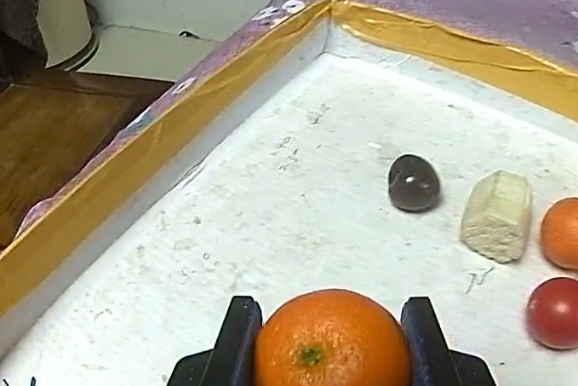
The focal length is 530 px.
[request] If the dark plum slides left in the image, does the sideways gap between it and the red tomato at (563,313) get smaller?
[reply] No
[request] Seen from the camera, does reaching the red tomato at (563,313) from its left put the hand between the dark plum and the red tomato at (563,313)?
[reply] Yes
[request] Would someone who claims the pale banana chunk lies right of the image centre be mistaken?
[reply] No
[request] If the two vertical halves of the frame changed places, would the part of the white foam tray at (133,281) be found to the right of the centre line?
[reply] Yes
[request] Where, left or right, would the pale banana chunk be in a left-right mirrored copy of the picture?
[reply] Left
